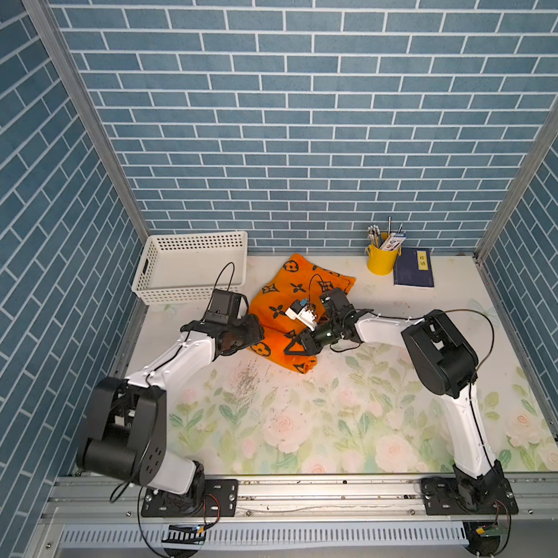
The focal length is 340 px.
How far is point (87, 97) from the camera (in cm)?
84.2
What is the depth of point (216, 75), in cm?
81.9
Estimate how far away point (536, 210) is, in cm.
99.2
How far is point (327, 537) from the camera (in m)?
0.71
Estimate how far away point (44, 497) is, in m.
0.74
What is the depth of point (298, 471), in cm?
78.8
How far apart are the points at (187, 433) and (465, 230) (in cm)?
107.4
